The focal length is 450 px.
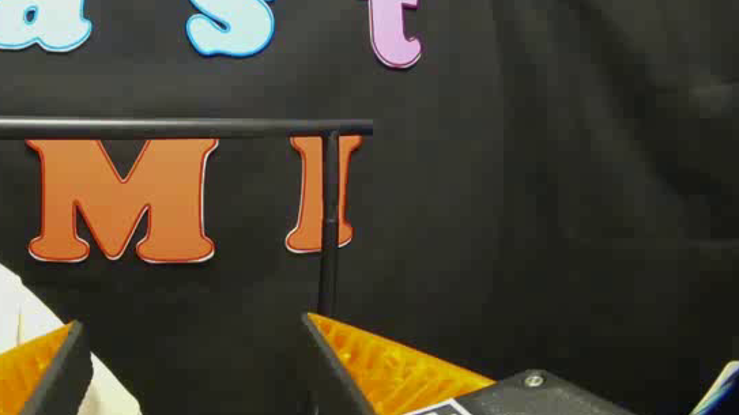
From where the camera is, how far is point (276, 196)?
2.965ft

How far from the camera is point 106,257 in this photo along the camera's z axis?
733 mm

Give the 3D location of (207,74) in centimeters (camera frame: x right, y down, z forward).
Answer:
(-31.3, -29.9, 77.6)

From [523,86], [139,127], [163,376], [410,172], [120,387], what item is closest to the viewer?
[120,387]

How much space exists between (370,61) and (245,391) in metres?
0.937

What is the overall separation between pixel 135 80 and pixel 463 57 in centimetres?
87.1

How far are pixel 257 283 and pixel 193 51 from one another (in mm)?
575

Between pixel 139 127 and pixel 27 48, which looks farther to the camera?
pixel 27 48

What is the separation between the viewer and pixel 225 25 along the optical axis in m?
0.780

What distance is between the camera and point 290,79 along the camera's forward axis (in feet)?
2.866

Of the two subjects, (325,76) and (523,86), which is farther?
(523,86)

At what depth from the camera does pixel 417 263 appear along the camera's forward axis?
1137 millimetres

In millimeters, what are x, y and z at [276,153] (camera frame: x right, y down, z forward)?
(-193, -129, 888)

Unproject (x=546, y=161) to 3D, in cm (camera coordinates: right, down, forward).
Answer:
(54.1, -11.5, 122.3)

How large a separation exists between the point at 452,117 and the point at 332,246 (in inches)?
30.40

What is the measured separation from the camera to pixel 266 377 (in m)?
0.981

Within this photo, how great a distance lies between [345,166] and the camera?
0.977 m

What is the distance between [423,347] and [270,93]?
0.901 m

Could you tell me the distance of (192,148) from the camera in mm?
786

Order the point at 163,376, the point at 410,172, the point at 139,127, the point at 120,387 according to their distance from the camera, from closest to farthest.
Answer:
the point at 120,387 → the point at 139,127 → the point at 163,376 → the point at 410,172

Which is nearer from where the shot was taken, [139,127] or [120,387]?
[120,387]

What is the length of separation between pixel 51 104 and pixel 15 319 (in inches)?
26.03

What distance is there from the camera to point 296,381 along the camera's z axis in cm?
102.8
